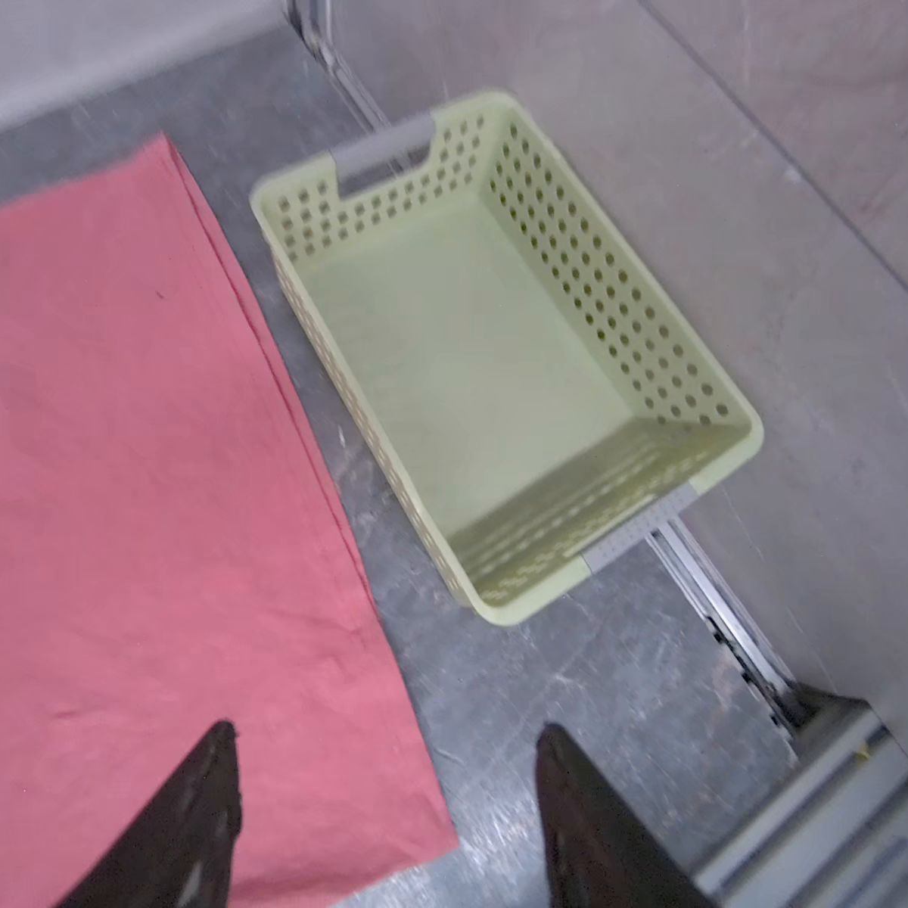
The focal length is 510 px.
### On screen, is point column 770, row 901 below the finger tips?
Yes.

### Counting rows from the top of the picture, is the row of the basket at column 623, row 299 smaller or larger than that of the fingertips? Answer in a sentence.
The row number is smaller for the basket at column 623, row 299.

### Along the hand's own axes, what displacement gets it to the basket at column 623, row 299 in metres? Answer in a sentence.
Move 0.167m right, 0.019m up and 0.298m forward.

